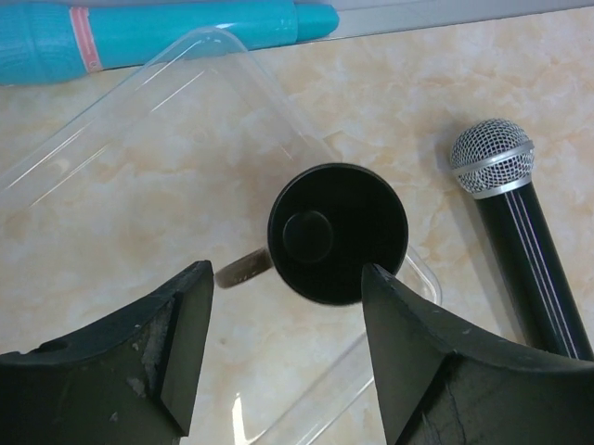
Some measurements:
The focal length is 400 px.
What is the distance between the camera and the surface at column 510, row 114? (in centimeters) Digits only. 30.7
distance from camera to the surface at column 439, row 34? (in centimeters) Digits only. 30.1
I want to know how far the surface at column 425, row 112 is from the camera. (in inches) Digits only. 11.6
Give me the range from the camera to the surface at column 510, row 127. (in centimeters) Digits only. 25.3
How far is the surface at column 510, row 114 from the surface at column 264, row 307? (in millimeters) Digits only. 234
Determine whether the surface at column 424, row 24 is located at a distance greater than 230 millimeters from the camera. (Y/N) Y
